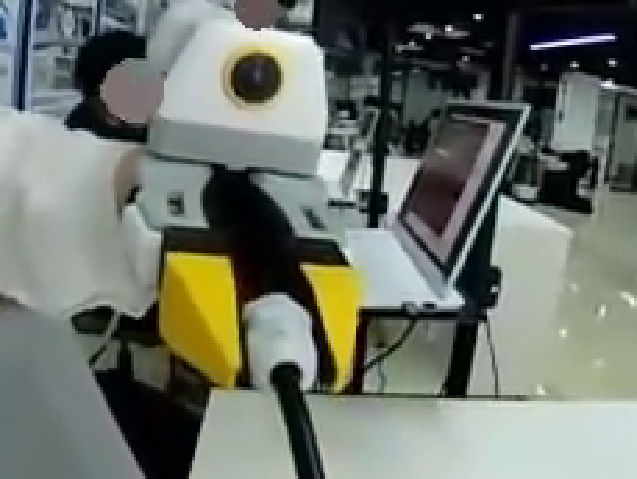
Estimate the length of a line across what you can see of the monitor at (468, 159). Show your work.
True span ≈ 22.5 cm
Opposite edges: (425, 255), (494, 103)
Span in the image = √((494 − 425)² + (255 − 103)²) = 167 px
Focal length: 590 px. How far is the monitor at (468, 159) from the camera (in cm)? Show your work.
Depth = focal length × true span ÷ span in the image = 590 × 22.5 ÷ 167 = 79.5 cm
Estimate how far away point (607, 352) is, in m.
3.010
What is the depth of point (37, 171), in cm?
29.7
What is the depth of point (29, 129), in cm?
30.6
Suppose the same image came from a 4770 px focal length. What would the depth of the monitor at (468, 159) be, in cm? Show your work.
Depth = focal length × true span ÷ span in the image = 4770 × 22.5 ÷ 167 = 642.7 cm
